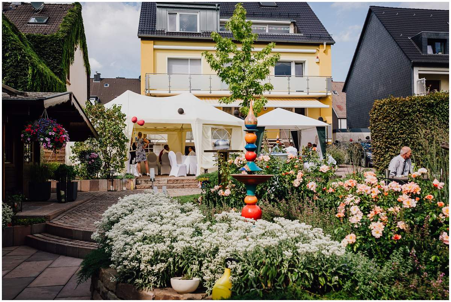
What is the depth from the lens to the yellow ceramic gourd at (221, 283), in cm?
293.9
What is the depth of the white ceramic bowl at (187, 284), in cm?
307.2
